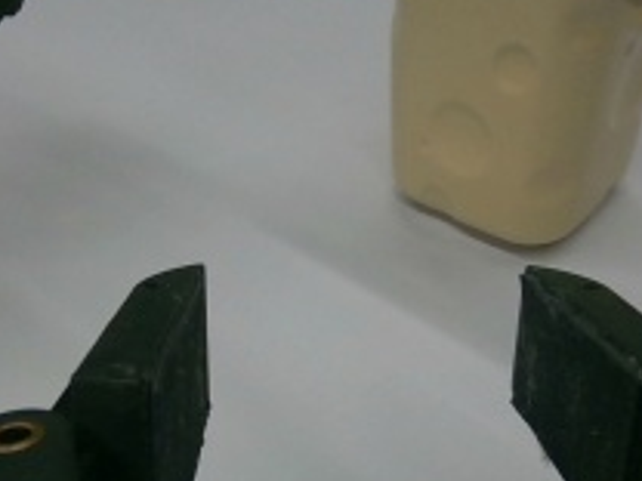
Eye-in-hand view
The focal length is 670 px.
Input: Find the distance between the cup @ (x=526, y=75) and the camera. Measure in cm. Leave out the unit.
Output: 21.7
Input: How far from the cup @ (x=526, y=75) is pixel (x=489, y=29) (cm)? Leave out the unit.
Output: 1.9
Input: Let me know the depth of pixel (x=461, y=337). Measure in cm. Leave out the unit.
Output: 23.5
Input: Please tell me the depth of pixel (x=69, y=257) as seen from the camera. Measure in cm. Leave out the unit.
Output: 28.4
